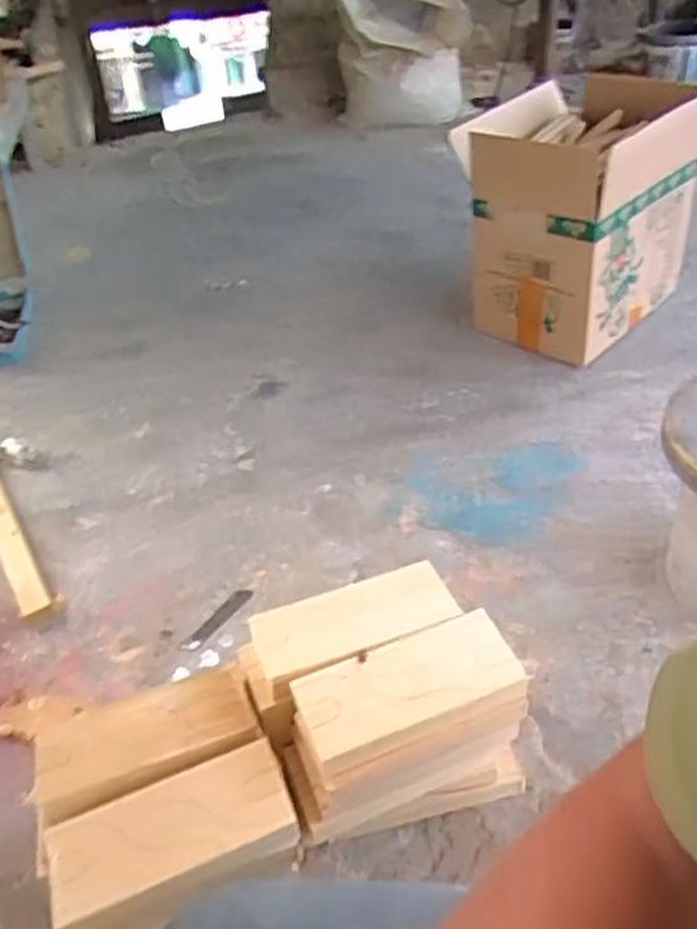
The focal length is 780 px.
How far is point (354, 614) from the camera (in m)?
0.673
